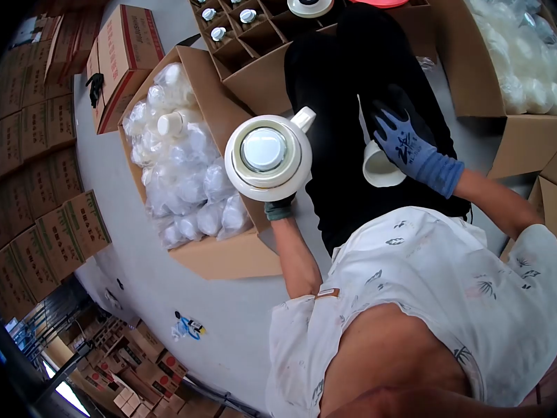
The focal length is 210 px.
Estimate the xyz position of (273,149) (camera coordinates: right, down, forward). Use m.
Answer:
(-0.006, -0.060, 0.211)

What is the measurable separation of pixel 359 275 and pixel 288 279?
7.54 inches

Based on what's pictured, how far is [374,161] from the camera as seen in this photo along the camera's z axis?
1.303ft

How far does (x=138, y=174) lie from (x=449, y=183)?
3.439 feet

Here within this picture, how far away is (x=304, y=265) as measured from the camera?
1.394 feet

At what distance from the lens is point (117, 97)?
749 mm

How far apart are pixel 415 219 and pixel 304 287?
0.25 meters

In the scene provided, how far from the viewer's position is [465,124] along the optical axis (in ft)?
1.57

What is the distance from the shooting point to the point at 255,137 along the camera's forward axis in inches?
8.28

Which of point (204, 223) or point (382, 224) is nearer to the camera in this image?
point (382, 224)

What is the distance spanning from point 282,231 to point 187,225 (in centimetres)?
48.3

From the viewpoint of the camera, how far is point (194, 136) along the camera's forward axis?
0.61m

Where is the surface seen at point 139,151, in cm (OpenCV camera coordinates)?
(-59.7, -24.2, 74.4)

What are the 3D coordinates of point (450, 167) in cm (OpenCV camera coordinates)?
(25.0, -6.1, 23.3)

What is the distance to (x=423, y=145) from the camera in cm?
25.5

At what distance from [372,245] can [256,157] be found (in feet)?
0.78

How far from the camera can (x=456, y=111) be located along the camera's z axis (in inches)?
18.21

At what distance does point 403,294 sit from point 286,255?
0.28m

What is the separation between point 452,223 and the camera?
0.805 ft
